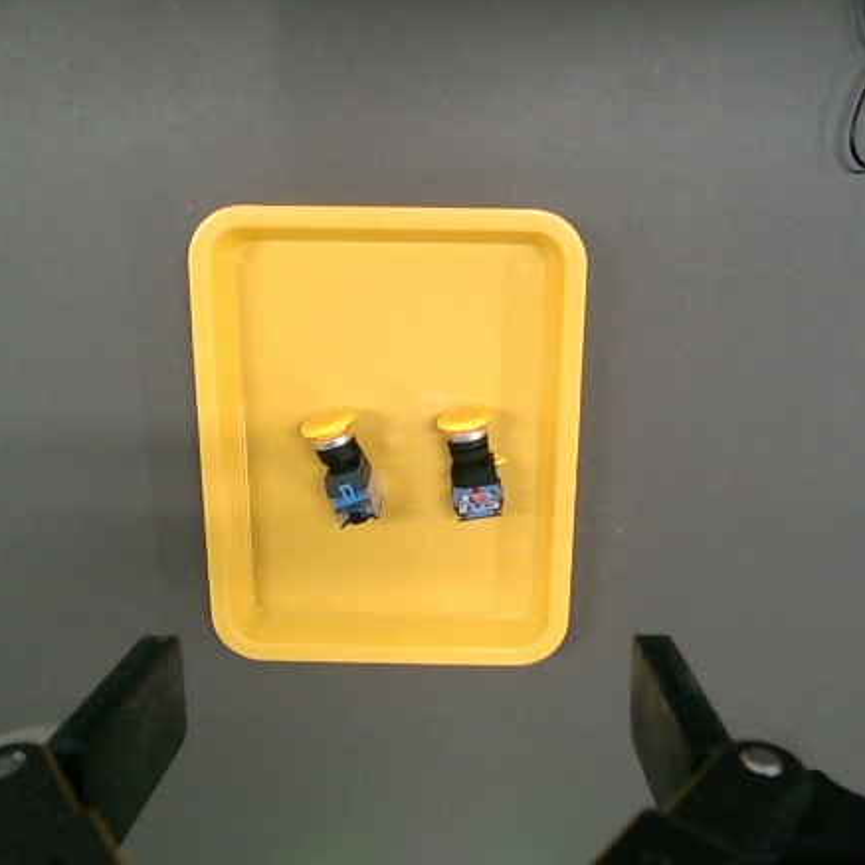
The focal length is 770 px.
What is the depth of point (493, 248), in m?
0.536
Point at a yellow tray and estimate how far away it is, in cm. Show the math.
Pixel: (394, 315)
Edges: (383, 663), (388, 207)
Apparent size = √((388 − 383)² + (663 − 207)²) = 456 px
Physical size ≈ 33.6 cm
Depth = focal length × physical size ÷ apparent size = 770 × 33.6 ÷ 456 = 56.7 cm
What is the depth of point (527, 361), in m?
0.552
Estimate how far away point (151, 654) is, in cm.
14.0
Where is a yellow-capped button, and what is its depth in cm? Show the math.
Pixel: (329, 424)
Edges: (301, 429), (353, 421)
Apparent size = √((353 − 301)² + (429 − 421)²) = 53 px
Physical size ≈ 3.8 cm
Depth = focal length × physical size ÷ apparent size = 770 × 3.8 ÷ 53 = 55.2 cm
